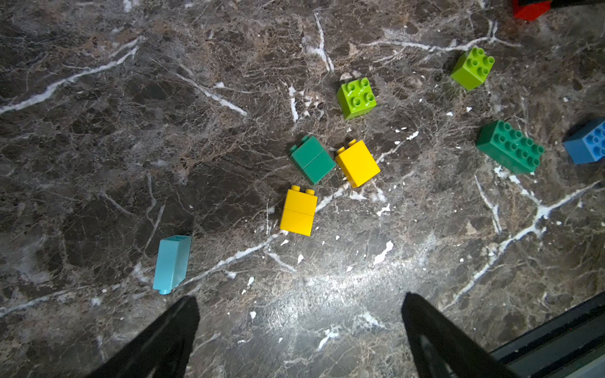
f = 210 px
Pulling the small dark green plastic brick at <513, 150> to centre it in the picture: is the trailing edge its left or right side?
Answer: right
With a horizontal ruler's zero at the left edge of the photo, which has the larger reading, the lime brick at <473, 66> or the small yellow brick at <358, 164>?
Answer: the lime brick
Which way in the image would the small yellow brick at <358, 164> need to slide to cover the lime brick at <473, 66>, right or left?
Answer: right
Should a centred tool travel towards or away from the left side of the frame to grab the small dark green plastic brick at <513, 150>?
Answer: away from
